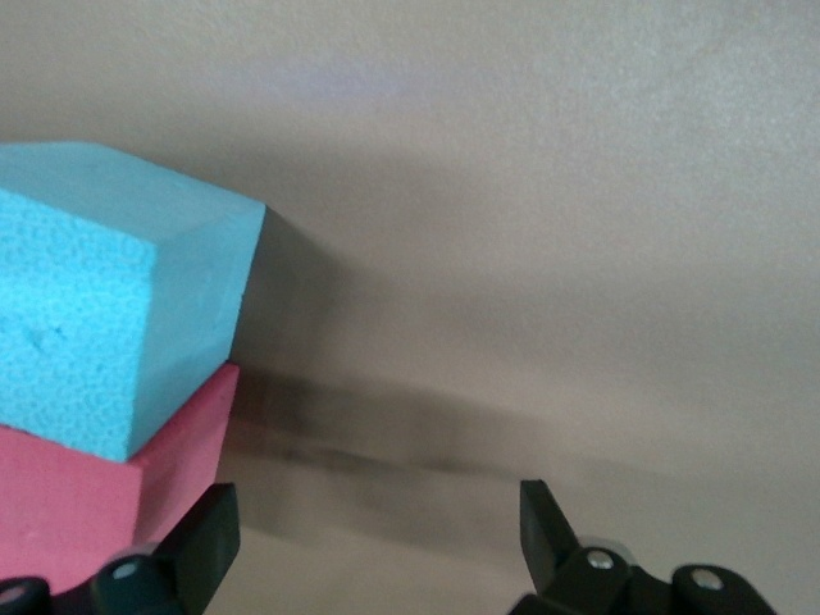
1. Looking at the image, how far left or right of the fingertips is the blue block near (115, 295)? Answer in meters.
0.052 to the left
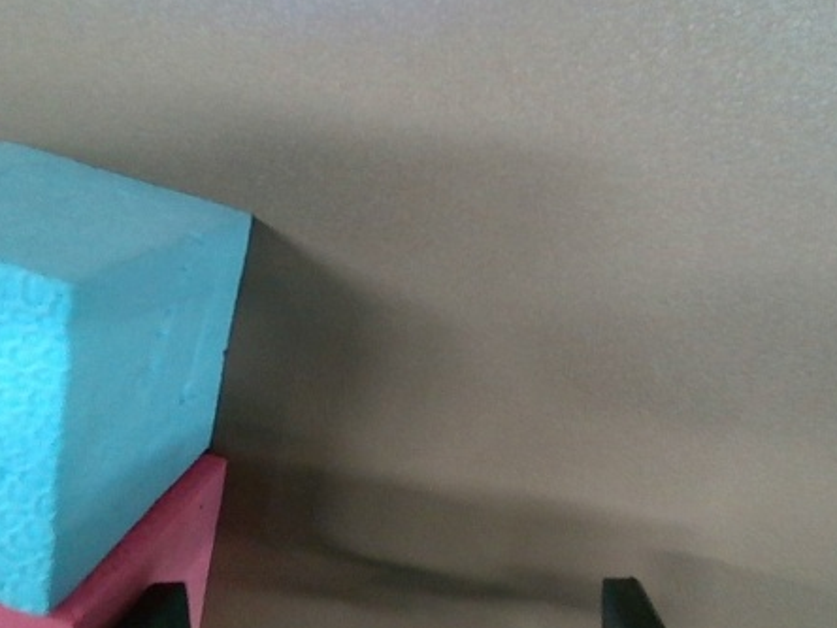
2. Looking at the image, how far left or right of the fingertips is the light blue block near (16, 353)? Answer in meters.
0.050 to the left
